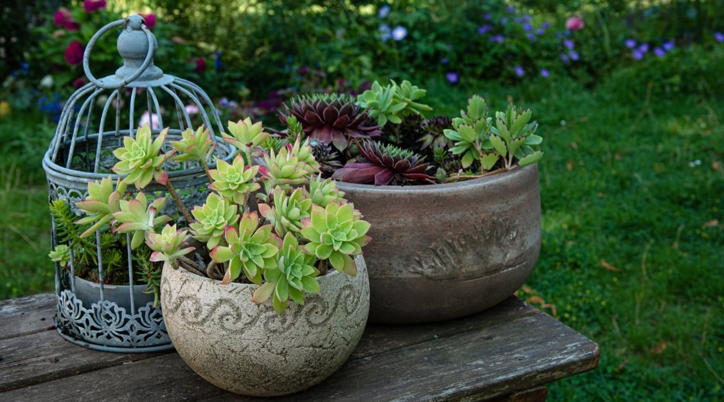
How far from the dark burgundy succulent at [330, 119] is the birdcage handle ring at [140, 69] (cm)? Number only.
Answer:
20.5
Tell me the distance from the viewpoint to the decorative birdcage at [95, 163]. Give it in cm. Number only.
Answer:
107.0
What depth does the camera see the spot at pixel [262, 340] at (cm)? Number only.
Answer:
88.7
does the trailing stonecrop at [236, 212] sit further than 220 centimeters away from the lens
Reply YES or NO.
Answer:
NO.
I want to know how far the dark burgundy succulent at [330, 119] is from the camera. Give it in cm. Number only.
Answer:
108.0
